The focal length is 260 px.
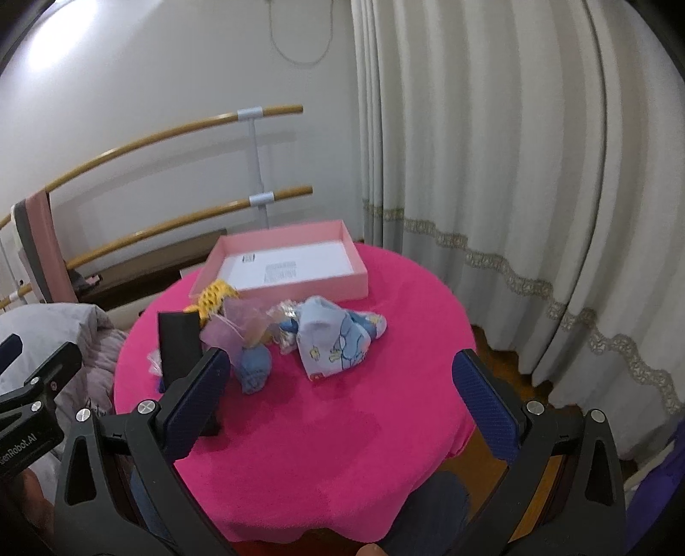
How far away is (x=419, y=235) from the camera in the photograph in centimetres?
147.7

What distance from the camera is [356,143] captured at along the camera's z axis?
174.0cm

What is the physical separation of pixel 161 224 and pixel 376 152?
4.237 feet

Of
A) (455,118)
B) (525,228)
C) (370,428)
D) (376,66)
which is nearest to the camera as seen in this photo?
(370,428)

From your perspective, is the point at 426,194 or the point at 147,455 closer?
the point at 147,455

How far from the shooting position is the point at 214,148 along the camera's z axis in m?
1.323

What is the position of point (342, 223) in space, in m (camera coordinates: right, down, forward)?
(0.007, -0.119, 0.595)

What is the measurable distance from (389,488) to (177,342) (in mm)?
261

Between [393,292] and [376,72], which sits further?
[376,72]

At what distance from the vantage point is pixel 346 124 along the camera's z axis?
1640 millimetres

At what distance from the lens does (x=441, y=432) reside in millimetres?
226

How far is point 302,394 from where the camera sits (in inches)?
11.12

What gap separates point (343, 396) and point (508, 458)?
241mm

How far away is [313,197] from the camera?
1808 mm

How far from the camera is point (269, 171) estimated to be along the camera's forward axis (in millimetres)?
1574

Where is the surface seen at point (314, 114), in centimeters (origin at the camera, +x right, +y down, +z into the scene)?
(-16.8, -105.9, 151.0)

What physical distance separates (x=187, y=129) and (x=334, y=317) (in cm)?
130.2

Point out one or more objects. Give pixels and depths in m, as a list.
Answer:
- curtain (492,170): 0.864 m
